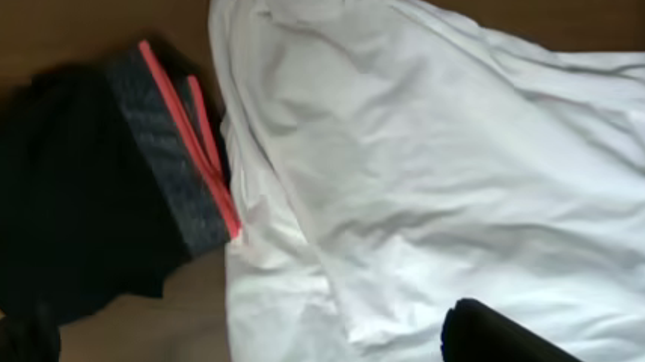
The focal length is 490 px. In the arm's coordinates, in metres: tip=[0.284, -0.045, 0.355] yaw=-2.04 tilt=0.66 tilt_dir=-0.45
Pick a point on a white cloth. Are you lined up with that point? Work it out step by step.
White cloth: at (467, 165)
Where the gripper would land if it went straight down: (255, 267)
Error right in the image: about 0.201 m
Error up in the image: about 0.096 m
Image right, in the arm's axes = (cos(yaw), sin(yaw)) = (cos(-2.04), sin(-2.04)) = (-0.452, -0.892)
Image up, in the arm's axes = (-sin(yaw), cos(yaw)) = (0.892, -0.452)
Move = error right * image right + error up * image up = 0.201 * (-0.452, -0.892) + 0.096 * (0.892, -0.452) = (-0.005, -0.223) m
Goal = tip + move = (0.284, -0.045) + (-0.005, -0.223) = (0.279, -0.268) m
Length of the move = sqrt((-0.005)^2 + (-0.223)^2) = 0.223 m
Lined up (within 0.02 m)? 0.223 >= 0.02, so no
